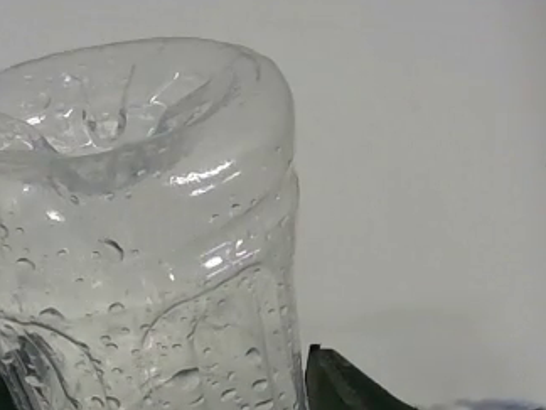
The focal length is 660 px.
the camera and the surface at x=506, y=29 less than 0.3 m apart?
Answer: nope
I'd like the distance from the camera to the surface at x=455, y=370.
Answer: Roughly 0.577 m.
what is distance of the surface at x=497, y=336 to the camera
Answer: The depth is 0.617 m.
Can you tell how far the surface at x=501, y=402 is from the camera?
Answer: About 0.599 m.
I'd like to know the distance between the surface at x=457, y=399 and the surface at x=497, y=336.
Answer: I get 0.080 m.
How far does the surface at x=95, y=22 lie from the point of view of this shot?
Answer: Close to 0.449 m.
